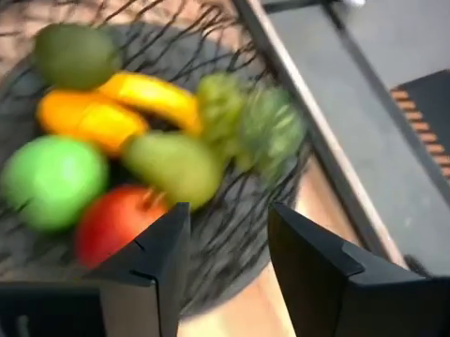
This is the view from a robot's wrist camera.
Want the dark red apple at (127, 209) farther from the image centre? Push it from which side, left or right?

right

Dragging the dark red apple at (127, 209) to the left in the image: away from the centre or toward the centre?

away from the centre

